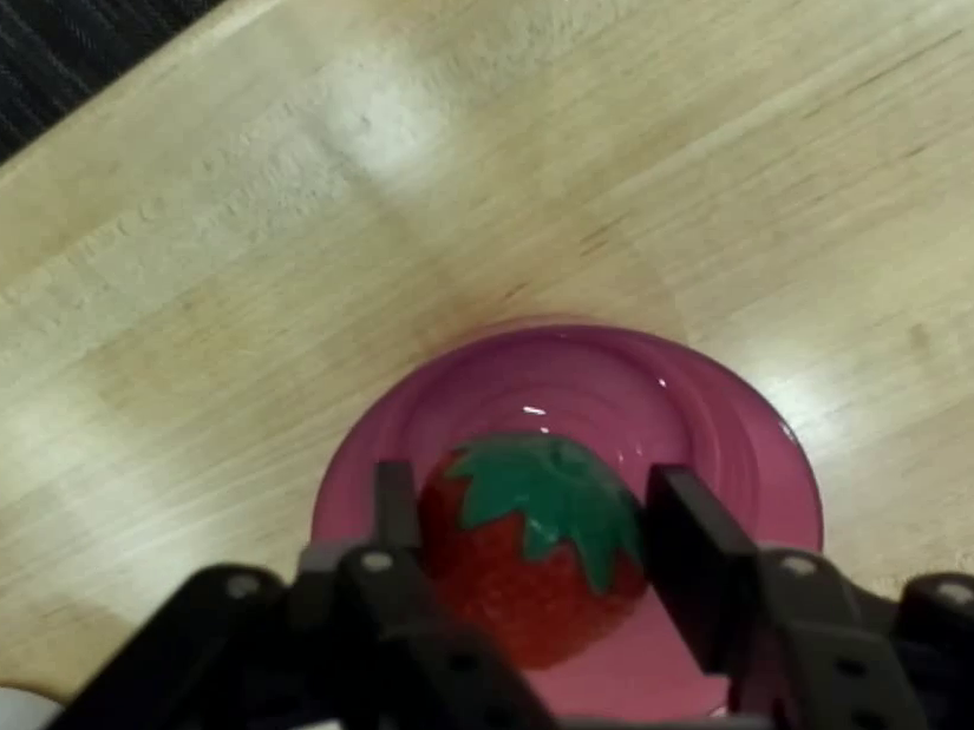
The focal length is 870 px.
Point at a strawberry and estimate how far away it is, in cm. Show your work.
Location: (523, 585)
Edges: (440, 460), (624, 618)
Apparent span = sqrt((624 - 440)^2 + (618 - 460)^2) = 243 px
Physical span: about 4.3 cm
Depth = focal length * physical span / apparent span = 870 * 4.3 / 243 = 15.4 cm
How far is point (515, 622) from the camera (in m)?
0.150
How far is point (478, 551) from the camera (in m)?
0.150
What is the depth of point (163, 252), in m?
0.229
